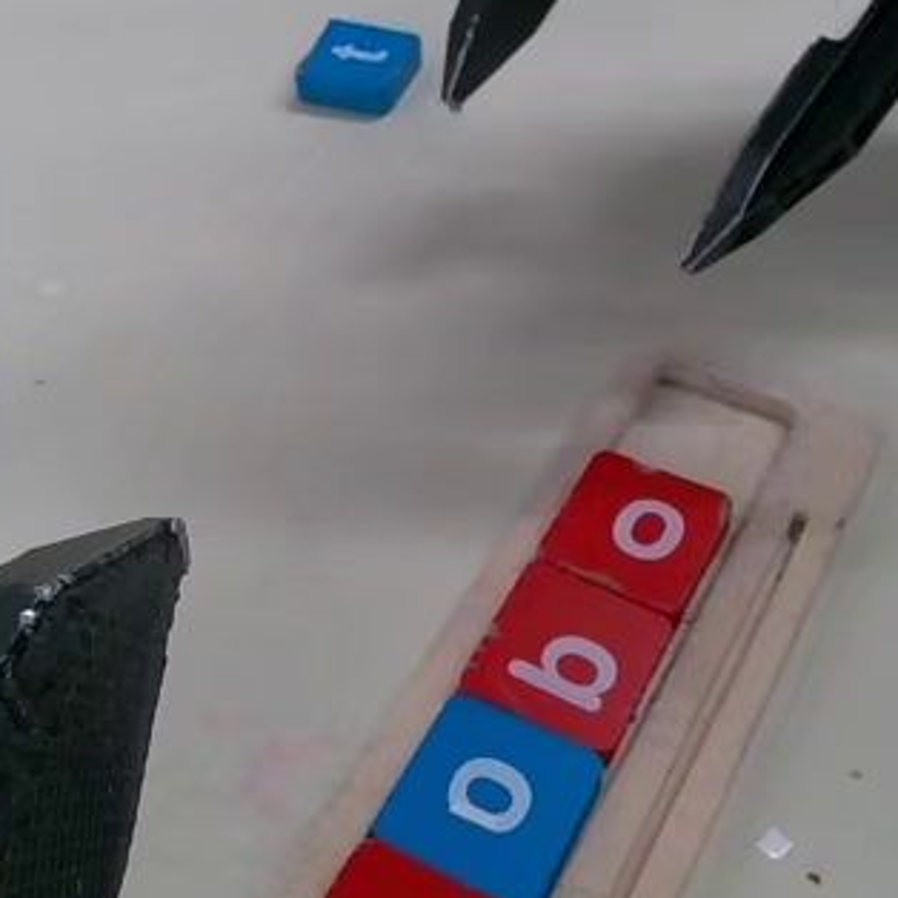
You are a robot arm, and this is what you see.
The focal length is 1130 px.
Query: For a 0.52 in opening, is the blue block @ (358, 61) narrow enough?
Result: no
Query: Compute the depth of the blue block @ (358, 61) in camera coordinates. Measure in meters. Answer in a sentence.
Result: The blue block @ (358, 61) appears at a camera distance of 0.32 m.
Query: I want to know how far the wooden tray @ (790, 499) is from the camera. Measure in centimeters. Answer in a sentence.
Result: The camera is separated from the wooden tray @ (790, 499) by 23 cm.
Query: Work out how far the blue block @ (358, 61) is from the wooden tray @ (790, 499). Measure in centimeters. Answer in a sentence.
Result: Taking depth into account, the blue block @ (358, 61) and the wooden tray @ (790, 499) are 18 cm apart.
